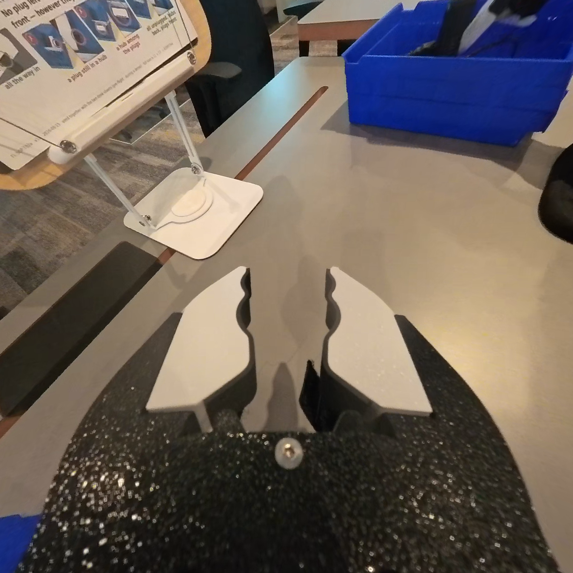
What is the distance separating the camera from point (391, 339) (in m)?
0.082

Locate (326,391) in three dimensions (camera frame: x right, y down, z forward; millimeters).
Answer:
(13, 33, 75)

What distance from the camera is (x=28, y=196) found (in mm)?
2048

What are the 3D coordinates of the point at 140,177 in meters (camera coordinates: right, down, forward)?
(-1.135, -0.844, 1.865)

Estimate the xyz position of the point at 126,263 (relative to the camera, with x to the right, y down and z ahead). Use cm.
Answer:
(-25.1, -3.6, 37.8)

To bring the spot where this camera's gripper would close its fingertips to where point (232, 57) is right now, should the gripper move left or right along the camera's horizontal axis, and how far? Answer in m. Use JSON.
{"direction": "left", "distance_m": 0.219}

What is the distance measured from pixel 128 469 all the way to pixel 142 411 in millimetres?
13

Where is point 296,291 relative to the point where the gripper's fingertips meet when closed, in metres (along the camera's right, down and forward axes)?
(0.012, 0.015, 0.153)

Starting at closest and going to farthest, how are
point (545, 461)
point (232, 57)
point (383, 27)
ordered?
point (545, 461) → point (383, 27) → point (232, 57)

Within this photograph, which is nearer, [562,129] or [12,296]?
[562,129]

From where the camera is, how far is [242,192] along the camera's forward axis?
0.409 metres

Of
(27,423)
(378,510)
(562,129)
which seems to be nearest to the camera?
(378,510)

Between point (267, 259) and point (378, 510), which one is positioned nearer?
point (378, 510)

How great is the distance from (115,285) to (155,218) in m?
0.130

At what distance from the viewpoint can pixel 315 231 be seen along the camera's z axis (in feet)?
1.113

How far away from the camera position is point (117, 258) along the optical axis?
0.388 metres

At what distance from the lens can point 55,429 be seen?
265mm

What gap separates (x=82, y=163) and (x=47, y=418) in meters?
2.766

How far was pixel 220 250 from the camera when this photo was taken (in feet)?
1.166

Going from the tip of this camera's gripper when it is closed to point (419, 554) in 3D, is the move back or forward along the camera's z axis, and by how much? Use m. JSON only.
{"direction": "back", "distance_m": 0.106}

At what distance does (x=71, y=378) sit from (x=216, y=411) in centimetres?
34.1

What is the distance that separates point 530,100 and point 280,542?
47.7 cm

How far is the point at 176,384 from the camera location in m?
0.067

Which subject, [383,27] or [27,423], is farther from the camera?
[383,27]

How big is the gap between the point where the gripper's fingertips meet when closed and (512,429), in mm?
227

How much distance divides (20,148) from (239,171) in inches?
11.39

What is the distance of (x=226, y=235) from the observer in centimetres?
36.3
